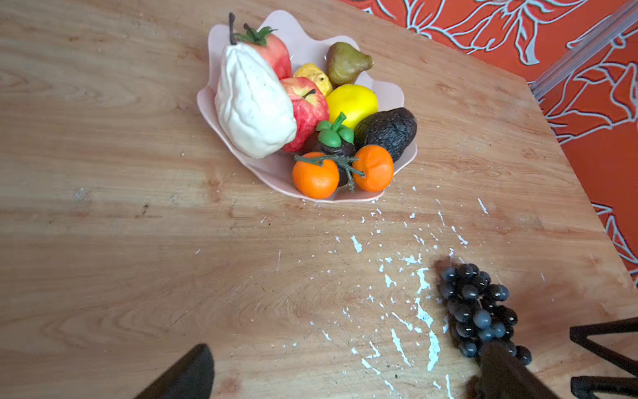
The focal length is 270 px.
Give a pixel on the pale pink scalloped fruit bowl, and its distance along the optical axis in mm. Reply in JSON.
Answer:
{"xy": [391, 89], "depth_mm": 370}

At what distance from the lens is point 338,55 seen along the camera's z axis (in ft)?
1.110

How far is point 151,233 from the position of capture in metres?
0.257

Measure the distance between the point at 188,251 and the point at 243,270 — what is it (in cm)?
5.1

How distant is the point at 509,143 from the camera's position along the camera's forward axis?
53.9cm

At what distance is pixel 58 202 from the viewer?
246mm

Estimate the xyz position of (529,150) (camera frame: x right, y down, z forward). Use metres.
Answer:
(0.458, -0.100, 0.555)

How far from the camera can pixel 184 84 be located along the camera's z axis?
33.7 cm

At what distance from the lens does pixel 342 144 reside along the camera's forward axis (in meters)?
0.278

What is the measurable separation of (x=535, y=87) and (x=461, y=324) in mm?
799

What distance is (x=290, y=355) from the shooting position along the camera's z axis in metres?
0.247

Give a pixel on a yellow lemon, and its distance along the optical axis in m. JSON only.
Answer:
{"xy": [352, 101], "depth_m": 0.320}

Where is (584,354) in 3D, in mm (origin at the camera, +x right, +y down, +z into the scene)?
(386, 211, 360)

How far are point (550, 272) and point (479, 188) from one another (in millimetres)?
169

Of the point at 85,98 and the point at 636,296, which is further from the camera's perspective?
the point at 636,296

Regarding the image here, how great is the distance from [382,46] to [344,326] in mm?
483

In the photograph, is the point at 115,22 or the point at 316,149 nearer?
the point at 316,149

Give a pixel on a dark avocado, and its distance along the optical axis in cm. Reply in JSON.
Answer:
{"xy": [388, 131], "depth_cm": 28.5}

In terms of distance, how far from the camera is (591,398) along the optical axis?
0.793ft

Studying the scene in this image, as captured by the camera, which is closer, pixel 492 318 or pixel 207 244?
pixel 207 244
